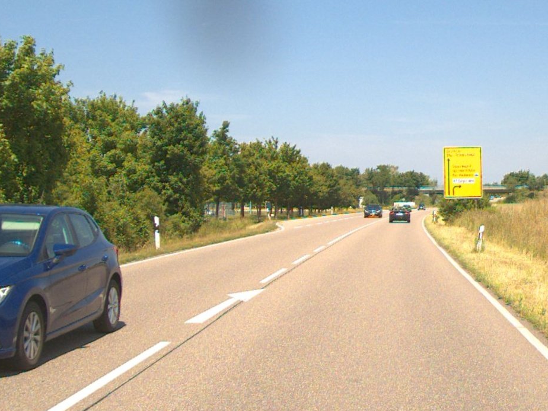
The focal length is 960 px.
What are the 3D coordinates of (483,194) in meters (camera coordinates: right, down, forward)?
(14.88, -0.71, 66.98)

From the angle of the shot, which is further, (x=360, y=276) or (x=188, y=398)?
(x=360, y=276)

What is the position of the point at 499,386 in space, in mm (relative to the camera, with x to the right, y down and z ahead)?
(1904, 1467, 7969)

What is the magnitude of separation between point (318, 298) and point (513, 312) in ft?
11.0

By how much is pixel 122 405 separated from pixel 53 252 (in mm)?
3330

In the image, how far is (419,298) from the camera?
51.1 ft

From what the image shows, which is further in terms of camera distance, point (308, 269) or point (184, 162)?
point (184, 162)

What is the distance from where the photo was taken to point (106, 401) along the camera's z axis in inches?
297

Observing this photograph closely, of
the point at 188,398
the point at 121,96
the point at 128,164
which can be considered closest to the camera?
the point at 188,398

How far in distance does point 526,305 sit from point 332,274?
7308 mm

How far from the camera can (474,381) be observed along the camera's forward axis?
8.18m

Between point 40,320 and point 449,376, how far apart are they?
4.04 metres

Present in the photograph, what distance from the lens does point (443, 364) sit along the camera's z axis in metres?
9.17

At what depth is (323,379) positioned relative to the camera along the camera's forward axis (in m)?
8.36

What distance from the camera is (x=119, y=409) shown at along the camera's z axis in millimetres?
7306

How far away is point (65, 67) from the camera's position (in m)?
25.5

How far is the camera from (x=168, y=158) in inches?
1679

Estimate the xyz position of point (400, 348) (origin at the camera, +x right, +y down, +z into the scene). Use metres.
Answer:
(1.36, 1.47, 10.26)

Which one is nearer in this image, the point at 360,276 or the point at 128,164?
the point at 360,276

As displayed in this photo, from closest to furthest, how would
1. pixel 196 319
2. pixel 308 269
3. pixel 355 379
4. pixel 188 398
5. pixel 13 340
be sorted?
pixel 188 398 → pixel 355 379 → pixel 13 340 → pixel 196 319 → pixel 308 269

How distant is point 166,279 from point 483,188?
5304 centimetres

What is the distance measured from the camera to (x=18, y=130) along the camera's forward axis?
79.8 feet

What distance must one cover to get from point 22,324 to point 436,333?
15.5 ft
